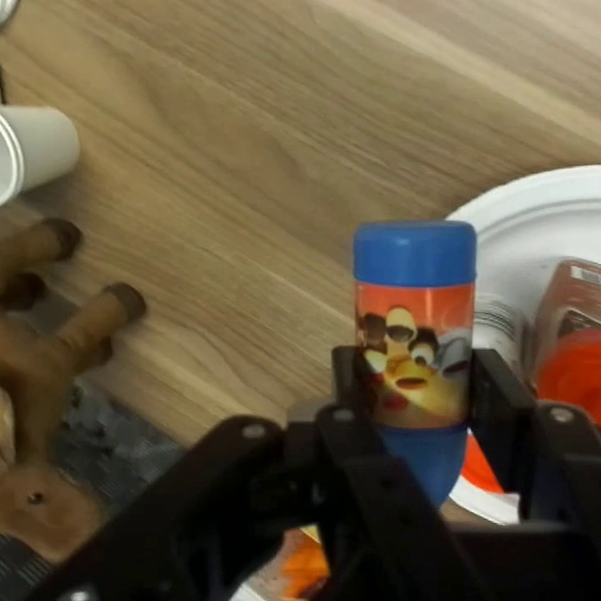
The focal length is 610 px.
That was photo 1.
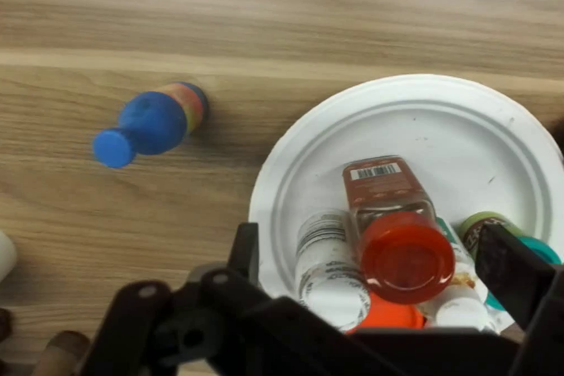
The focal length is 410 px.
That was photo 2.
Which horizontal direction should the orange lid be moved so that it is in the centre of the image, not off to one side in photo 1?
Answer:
left
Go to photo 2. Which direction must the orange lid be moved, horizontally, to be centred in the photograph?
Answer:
left
